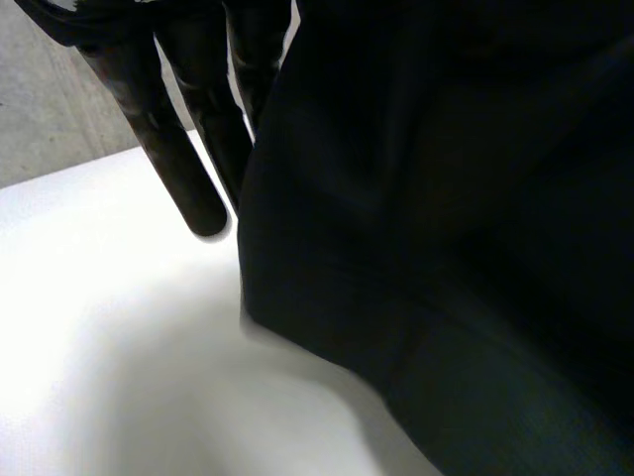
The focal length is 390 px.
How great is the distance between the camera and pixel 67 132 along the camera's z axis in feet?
1.608

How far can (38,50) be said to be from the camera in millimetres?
448

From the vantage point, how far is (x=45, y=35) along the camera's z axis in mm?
448

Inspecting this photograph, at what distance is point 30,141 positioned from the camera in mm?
467

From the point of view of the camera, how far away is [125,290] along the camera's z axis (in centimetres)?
22.8

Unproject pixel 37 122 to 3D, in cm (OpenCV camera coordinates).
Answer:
(-34.0, -14.4, 46.6)

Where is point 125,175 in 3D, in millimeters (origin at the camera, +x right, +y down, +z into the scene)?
(-208, -72, 418)

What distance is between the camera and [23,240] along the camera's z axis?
294 mm

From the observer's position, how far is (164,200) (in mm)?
326

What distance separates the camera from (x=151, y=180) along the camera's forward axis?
0.378 m

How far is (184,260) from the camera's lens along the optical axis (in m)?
0.253

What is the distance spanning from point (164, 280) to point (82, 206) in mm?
168

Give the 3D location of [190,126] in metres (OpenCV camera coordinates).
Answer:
(-0.194, -0.175, 0.591)
